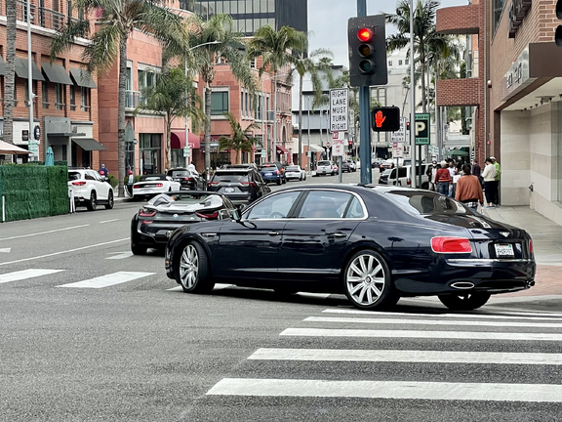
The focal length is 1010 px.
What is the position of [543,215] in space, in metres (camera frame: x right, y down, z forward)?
(7.95, 0.13, 30.51)

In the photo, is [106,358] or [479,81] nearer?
[106,358]

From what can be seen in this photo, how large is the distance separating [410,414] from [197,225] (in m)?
7.55

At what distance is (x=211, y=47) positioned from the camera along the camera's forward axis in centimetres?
6904

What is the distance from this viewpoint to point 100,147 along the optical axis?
62.9 meters

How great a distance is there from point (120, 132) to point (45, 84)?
23.1ft

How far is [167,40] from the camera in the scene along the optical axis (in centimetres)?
5335

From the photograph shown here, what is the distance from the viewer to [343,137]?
67.5ft

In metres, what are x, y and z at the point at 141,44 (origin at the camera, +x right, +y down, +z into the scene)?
(-9.85, -11.78, 71.33)

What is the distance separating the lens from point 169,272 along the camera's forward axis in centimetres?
1387

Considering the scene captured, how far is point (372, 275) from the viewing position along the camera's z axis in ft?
37.4

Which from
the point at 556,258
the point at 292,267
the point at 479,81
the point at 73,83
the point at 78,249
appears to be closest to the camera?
the point at 292,267

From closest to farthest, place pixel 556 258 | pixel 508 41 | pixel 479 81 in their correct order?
pixel 556 258
pixel 508 41
pixel 479 81

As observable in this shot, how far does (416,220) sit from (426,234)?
320 millimetres

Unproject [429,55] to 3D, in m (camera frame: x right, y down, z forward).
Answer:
(11.78, -12.32, 79.81)

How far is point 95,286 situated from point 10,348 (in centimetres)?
577

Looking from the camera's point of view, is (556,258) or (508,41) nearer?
(556,258)

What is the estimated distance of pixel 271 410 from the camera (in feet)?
20.8

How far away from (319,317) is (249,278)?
2017mm

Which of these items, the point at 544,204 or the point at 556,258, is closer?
the point at 556,258

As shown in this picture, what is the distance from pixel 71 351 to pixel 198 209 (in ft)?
36.5

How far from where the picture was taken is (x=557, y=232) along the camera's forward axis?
79.8 feet

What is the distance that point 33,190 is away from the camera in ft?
120
